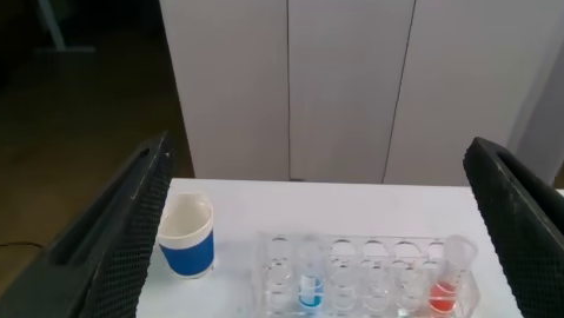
| camera range to the spot at [125, 24] | 11 feet |
| farther one between the spot at [355, 272] and the spot at [380, 88] | the spot at [380, 88] |
| far object the spot at [293, 128] vs the spot at [339, 271] | the spot at [293, 128] |
| the spot at [181, 151] vs the spot at [186, 91] closest | the spot at [186, 91] |
| real distance the spot at [181, 151] to the spot at [186, 91] | 3 feet |
| dist the spot at [380, 88] to the spot at [355, 272] | 3 feet |
| 3D distance between the spot at [293, 128] and the spot at [125, 24] | 8 feet |
